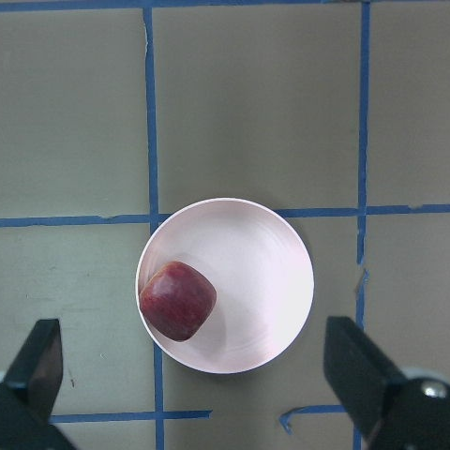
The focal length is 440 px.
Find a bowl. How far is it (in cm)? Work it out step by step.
Position in the image: (247, 250)
Endpoints: (162, 223), (286, 347)
Size in the image = √((286 - 162)² + (347 - 223)²) = 175 px
True size ≈ 19.7 cm
Distance from the camera = focal length · true size / size in the image = 440 · 19.7 / 175 = 49.5 cm
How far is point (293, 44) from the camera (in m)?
0.488
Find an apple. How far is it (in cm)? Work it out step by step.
Position in the image: (176, 300)
Endpoints: (154, 327), (200, 272)
Size in the image = √((200 - 154)² + (327 - 272)²) = 72 px
True size ≈ 7.3 cm
Distance from the camera = focal length · true size / size in the image = 440 · 7.3 / 72 = 44.6 cm
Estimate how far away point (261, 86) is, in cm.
49.2
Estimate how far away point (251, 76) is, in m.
0.491
